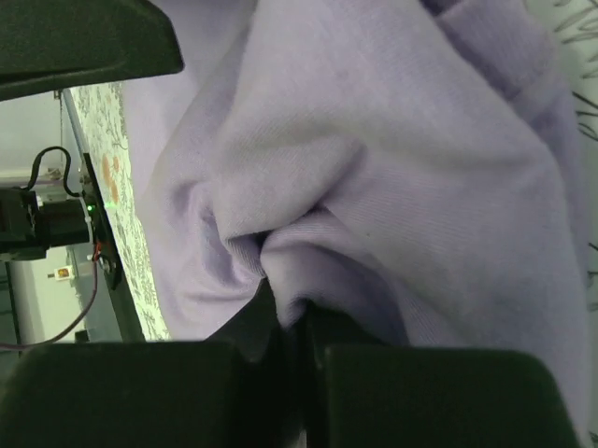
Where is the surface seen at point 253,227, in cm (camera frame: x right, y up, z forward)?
(-1.4, 0.0, 11.2)

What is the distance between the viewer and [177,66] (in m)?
0.085

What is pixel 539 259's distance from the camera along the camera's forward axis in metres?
0.078

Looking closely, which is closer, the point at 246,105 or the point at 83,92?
the point at 246,105

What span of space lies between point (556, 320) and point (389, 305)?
0.126 feet

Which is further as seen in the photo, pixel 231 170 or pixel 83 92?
pixel 83 92

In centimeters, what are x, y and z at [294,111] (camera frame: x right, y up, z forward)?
(-0.1, 2.9, 9.0)

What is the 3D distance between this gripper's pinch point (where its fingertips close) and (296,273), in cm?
4.9

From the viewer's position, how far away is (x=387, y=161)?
0.290 feet

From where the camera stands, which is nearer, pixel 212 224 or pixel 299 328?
pixel 299 328

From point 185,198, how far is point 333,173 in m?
0.087

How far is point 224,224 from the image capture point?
4.57 inches

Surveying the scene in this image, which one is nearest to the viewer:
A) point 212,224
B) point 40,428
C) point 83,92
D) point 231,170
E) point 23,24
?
point 40,428

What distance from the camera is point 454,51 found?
3.05 inches

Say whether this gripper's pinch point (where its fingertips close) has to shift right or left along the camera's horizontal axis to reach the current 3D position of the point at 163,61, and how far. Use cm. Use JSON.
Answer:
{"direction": "left", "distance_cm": 3.0}

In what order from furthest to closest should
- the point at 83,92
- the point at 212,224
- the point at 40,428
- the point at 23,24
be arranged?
1. the point at 83,92
2. the point at 212,224
3. the point at 23,24
4. the point at 40,428

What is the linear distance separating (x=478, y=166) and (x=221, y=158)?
0.070 m

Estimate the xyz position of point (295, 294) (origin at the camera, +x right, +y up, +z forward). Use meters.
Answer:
(-0.001, -0.018, 0.098)

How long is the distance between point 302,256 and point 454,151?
4.8 cm

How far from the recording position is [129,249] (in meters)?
0.401

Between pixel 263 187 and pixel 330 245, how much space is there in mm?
25

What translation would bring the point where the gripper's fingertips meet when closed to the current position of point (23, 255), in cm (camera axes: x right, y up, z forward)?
(-32.9, -1.3, 28.6)

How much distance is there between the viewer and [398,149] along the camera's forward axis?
3.33 inches

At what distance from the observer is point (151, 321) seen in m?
0.368

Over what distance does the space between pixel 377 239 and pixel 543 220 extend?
3.6 centimetres

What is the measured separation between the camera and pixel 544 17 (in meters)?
0.079

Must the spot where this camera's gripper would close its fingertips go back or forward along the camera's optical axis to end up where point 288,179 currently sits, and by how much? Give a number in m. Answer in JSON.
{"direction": "back", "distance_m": 0.049}
